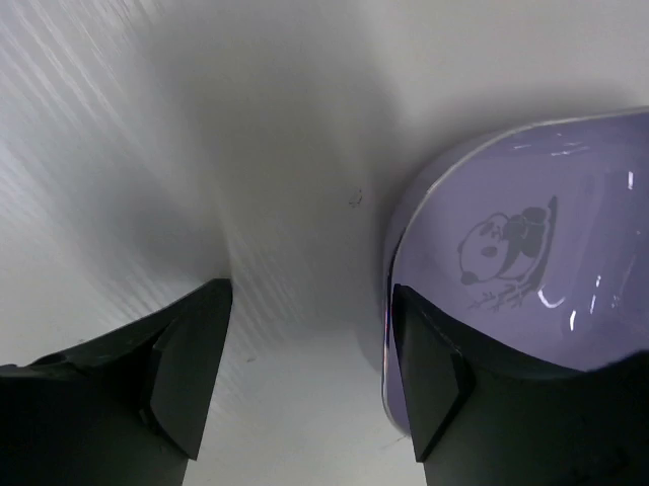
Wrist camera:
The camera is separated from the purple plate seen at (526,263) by 18 centimeters.
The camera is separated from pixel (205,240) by 14 centimeters.
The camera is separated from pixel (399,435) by 22 centimeters.
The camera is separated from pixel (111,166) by 12 centimeters.
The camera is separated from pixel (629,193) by 17 centimeters.
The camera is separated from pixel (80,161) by 12 centimeters.
